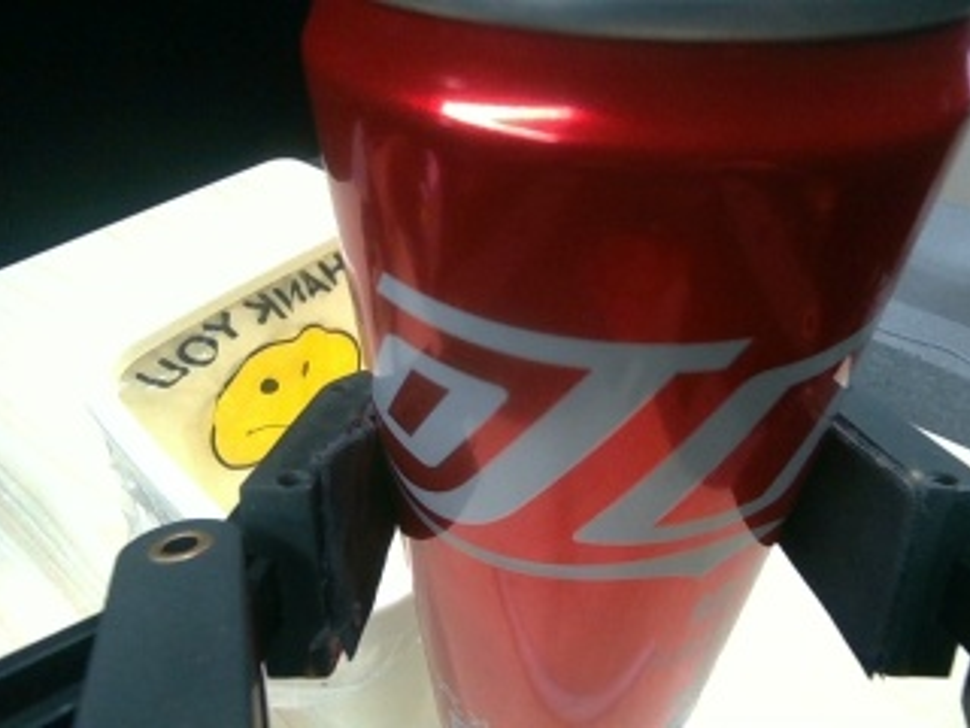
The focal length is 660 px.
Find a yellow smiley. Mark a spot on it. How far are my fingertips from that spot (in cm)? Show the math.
Where the fingertips would meet: at (572, 402), depth ≈ 11.2 cm
Yellow smiley: at (292, 368), depth ≈ 30.9 cm
Ahead = object depth - fingertip depth = 30.9 - 11.2 = 19.7 cm
Right of the fingertips ≈ -11.6 cm
Down from the fingertips ≈ -0.4 cm
Distance = √(ahead² + right² + down²) = √(19.7² + (-11.6)² + (-0.4)²) = 22.9 cm
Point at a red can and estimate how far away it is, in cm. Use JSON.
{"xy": [635, 180], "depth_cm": 4.7}
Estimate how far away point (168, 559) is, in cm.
6.2
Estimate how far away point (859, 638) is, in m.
0.076
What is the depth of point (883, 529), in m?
0.072
